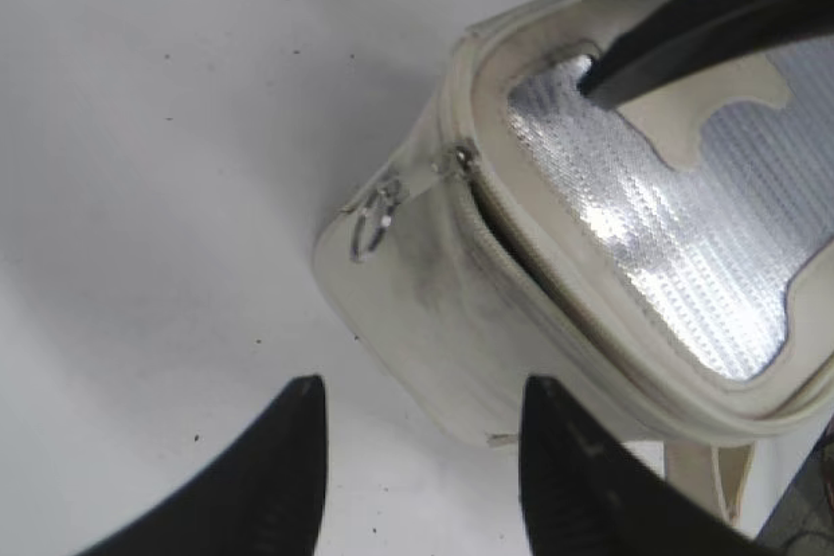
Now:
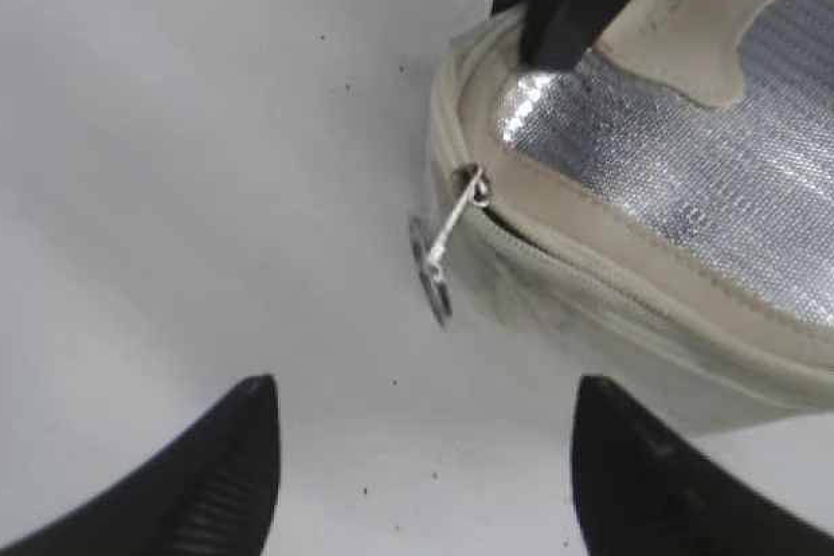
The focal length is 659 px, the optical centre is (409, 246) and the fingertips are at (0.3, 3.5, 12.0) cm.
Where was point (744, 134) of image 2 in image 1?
[688, 198]
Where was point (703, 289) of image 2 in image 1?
[635, 315]
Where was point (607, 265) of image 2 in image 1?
[567, 268]
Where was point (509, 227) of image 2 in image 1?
[486, 208]
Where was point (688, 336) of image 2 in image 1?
[614, 353]
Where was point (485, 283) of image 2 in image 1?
[423, 256]
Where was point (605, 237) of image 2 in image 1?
[571, 244]
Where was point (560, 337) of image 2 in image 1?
[481, 325]
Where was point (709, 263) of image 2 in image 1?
[644, 294]
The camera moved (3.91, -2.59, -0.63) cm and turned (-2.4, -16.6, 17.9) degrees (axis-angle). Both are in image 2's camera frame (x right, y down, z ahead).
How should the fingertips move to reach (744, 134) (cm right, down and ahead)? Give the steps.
Same point in image 1: (688, 198)
Lens distortion: small
Corrected for the turn = (688, 198) rotated by (2.4, 16.6, -17.9) degrees = (911, 25)
Parallax in x = 911 - 744 = 167 px
Pixels from centre = 911 - 409 = 502 px
Depth = (focal length · move right - pixels from centre · move ahead) / parallax = (659 · 3.91 - 502 · (-0.63)) / 167 = (2576.69 - (-316.26)) / 167 = 2892.95 / 167 = 17.3 cm
Right of the camera ≈ 8.7 cm
Down from the camera ≈ -2.9 cm
From the fingertips = (right, down, depth) - fingertips = (8.7, -2.9, 17.3) - (0.3, 3.5, 12.0) = (8.4, -6.4, 5.3) cm
Between the fingers? no
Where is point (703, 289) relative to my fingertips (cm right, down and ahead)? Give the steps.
Same point in image 1: (635, 315)
Lens distortion: small
Corrected for the turn = (635, 315) rotated by (2.4, 16.6, -17.9) degrees = (884, 179)
Parallax in x = 884 - 703 = 181 px
Pixels from centre = 884 - 409 = 475 px
Depth = (focal length · move right - pixels from centre · move ahead) / parallax = (659 · 3.91 - 475 · (-0.63)) / 181 = (2576.69 - (-299.25)) / 181 = 2875.94 / 181 = 15.9 cm
Right of the camera = (x - centre x) · depth / focal length = (703 - 409) · 15.9 / 659 = 7.1 cm
Down from the camera = (y - centre y) · depth / focal length = (289 - 246) · 15.9 / 659 = 1.0 cm
From the fingertips = (right, down, depth) - fingertips = (7.1, 1.0, 15.9) - (0.3, 3.5, 12.0) = (6.8, -2.5, 3.9) cm
Between the fingers? no
